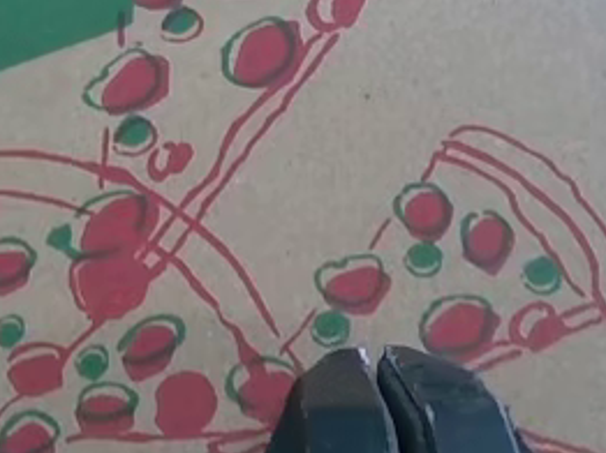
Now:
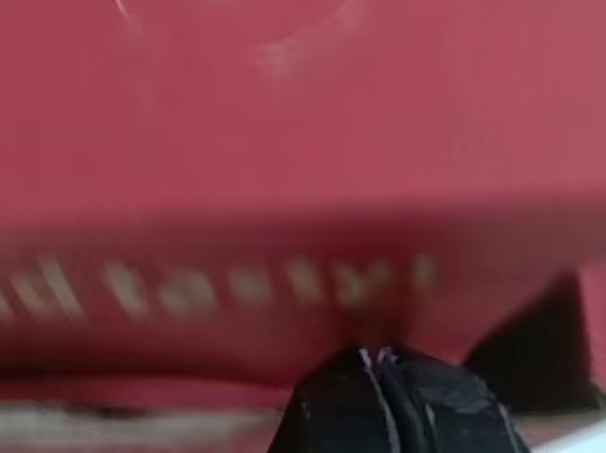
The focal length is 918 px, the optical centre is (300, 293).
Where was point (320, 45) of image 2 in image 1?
out of view
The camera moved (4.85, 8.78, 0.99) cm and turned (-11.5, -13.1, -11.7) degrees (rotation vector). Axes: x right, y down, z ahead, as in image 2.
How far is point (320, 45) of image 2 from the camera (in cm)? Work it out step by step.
Match in image 1: out of view, so can't triangulate
Depth ≈ 7.8 cm
